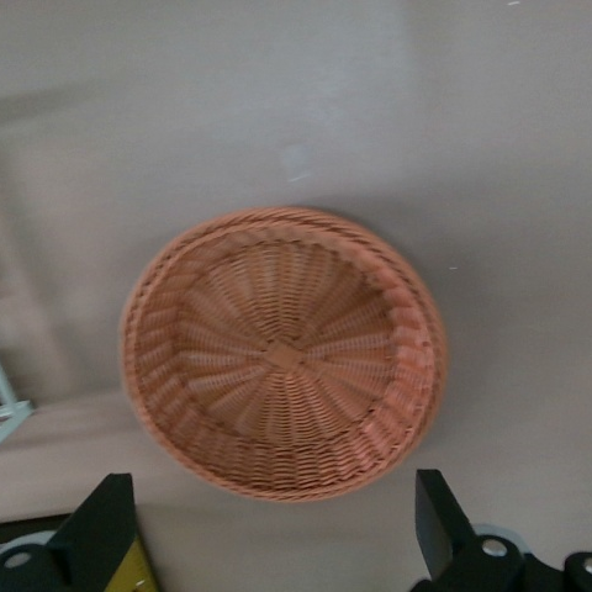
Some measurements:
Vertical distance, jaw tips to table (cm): 30.9
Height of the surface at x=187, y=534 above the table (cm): 0.0
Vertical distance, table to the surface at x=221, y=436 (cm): 2.0
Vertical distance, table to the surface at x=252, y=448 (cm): 2.1
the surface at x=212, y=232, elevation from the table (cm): 5.7
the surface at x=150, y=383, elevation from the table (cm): 4.2
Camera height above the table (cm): 44.8
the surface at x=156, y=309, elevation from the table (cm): 3.8
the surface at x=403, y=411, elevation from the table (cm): 3.9
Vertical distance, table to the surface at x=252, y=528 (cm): 0.0
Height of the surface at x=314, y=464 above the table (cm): 3.1
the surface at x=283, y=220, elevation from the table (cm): 5.6
